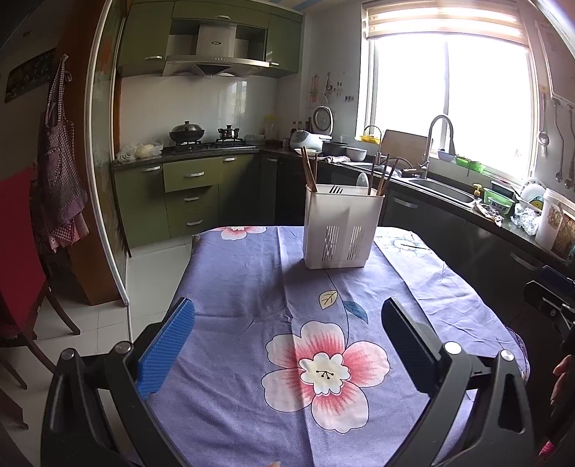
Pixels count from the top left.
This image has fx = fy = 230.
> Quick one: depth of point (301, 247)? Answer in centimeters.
~52.9 cm
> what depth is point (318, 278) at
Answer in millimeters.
~426 mm
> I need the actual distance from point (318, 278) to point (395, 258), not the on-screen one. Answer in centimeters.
~21.4 cm
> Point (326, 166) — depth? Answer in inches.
~52.1 in
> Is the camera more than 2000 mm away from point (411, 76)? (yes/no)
no
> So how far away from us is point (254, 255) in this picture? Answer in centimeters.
~48.9 cm
